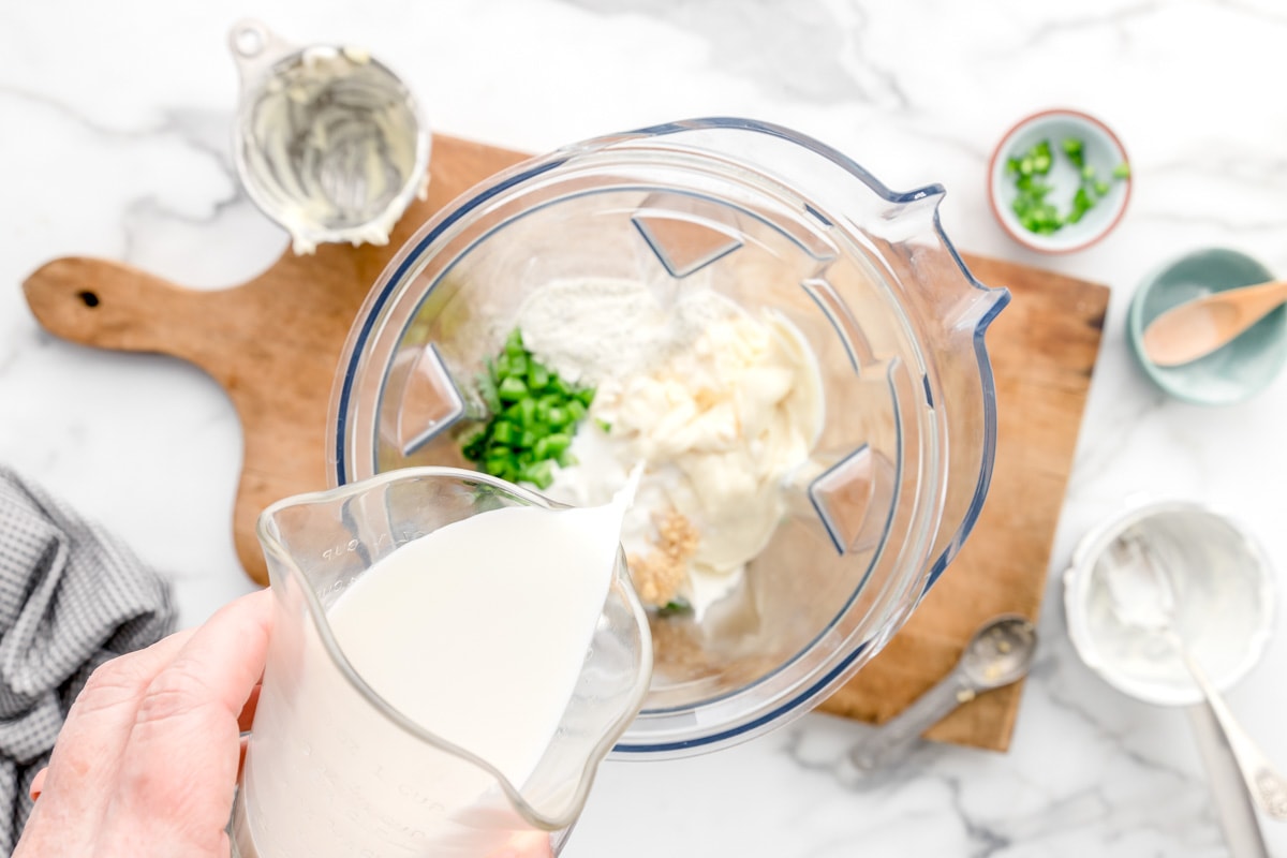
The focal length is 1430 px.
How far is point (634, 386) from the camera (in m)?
0.52
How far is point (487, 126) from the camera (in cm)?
56.1
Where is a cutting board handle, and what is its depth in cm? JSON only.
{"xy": [117, 308], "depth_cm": 54.2}
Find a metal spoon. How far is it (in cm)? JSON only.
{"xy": [955, 690], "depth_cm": 53.9}
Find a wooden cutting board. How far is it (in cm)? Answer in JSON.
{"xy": [333, 290], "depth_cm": 53.4}
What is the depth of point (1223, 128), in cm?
58.6
